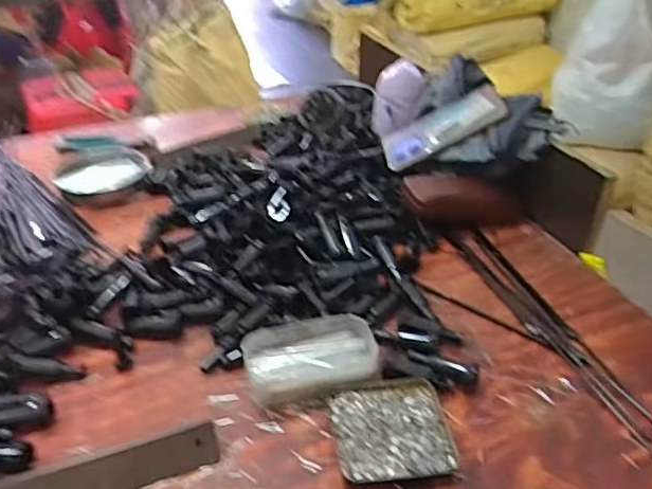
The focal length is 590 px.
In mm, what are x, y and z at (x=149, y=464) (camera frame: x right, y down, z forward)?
(-141, 176, 473)

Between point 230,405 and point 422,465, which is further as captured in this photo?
point 230,405

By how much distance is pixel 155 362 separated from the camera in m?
0.578

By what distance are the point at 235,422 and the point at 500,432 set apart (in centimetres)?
22.4

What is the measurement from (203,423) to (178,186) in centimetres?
40.1

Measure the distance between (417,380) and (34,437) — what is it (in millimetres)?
336

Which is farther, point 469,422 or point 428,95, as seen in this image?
point 428,95

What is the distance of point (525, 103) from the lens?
710 mm

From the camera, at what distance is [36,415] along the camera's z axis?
0.507 m

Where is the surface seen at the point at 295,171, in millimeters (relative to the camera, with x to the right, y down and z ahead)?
(-38, -92, 755)

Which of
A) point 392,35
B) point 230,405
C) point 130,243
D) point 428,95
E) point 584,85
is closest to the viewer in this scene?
point 230,405

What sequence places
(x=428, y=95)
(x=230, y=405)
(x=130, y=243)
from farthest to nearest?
(x=428, y=95) > (x=130, y=243) > (x=230, y=405)

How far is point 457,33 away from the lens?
2.134 m

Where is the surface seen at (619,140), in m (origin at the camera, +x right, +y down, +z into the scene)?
(0.796, -0.283, 1.634)

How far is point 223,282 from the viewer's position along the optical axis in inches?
25.13

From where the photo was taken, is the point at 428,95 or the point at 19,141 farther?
the point at 19,141

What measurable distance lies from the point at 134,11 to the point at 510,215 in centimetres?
232.2

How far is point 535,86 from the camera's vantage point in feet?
5.940

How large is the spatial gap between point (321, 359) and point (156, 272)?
220 mm

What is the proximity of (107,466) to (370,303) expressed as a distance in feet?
0.965

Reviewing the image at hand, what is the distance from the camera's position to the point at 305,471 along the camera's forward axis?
18.89 inches

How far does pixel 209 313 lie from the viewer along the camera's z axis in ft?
2.014

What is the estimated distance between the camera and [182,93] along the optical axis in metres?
1.715
